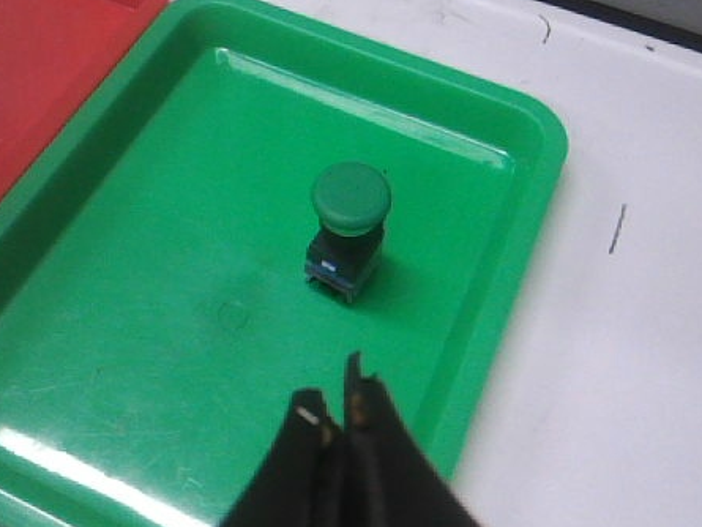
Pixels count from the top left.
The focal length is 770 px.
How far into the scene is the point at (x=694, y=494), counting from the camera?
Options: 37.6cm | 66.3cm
37.6cm
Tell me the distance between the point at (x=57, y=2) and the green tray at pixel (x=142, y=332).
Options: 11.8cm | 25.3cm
25.3cm
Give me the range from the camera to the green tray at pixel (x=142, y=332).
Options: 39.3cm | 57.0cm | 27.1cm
39.3cm
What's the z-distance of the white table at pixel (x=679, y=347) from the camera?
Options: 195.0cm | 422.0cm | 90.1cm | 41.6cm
41.6cm
